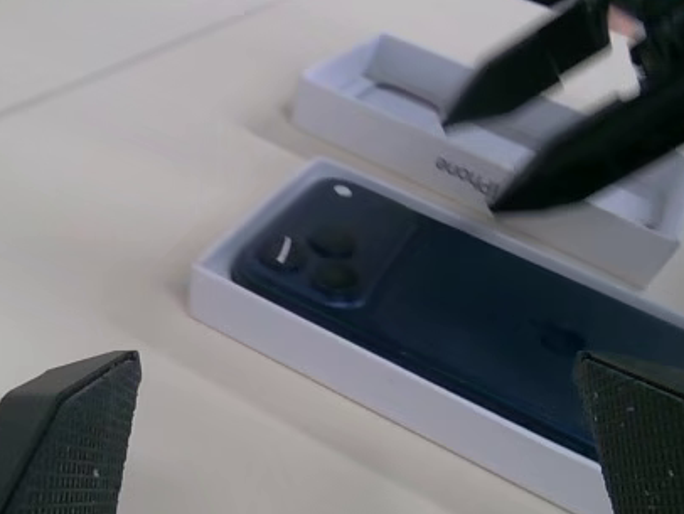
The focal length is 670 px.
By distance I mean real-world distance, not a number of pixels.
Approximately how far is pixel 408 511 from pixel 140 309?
100 mm

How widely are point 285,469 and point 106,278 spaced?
87mm

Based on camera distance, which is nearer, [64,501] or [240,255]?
[64,501]

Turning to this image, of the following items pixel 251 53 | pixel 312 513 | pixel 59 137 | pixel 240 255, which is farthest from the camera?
pixel 251 53

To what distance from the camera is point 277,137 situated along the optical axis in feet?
1.006

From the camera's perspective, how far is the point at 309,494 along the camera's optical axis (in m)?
0.167

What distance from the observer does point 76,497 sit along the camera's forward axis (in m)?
0.072

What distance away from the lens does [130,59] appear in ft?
1.081

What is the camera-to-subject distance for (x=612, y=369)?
0.094 m

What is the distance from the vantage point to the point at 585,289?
0.238 meters

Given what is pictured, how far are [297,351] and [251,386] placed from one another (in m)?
0.017

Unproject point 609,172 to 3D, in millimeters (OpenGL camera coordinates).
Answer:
(87, 27, -225)

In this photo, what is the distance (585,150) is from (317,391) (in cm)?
11.5

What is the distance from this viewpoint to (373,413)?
0.641ft

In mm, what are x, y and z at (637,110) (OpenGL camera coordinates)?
(90, 44, -213)

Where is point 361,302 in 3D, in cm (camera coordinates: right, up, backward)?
(0.6, -1.4, -20.3)

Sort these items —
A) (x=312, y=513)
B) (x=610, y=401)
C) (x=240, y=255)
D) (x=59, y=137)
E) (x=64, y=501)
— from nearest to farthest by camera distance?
1. (x=64, y=501)
2. (x=610, y=401)
3. (x=312, y=513)
4. (x=240, y=255)
5. (x=59, y=137)

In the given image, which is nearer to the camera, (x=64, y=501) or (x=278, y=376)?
(x=64, y=501)

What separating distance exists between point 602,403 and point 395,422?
4.14 inches

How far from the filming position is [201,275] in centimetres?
19.9

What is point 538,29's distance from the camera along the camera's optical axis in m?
0.274

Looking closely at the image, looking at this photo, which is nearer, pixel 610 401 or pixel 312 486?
pixel 610 401

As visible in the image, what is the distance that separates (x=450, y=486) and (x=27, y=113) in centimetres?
22.0
